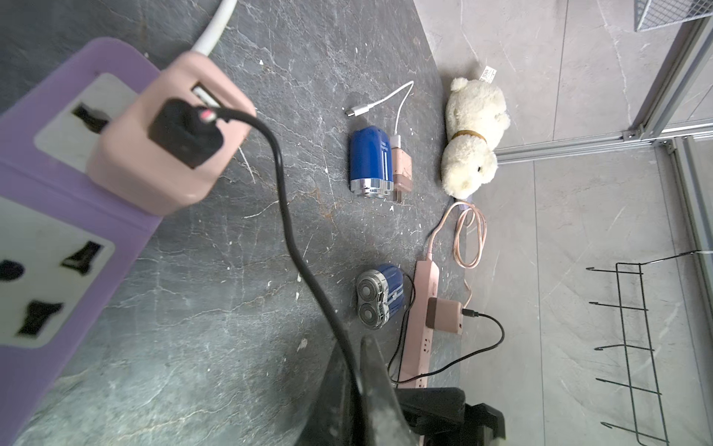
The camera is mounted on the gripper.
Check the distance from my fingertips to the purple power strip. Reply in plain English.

Distance is 11.1 cm.

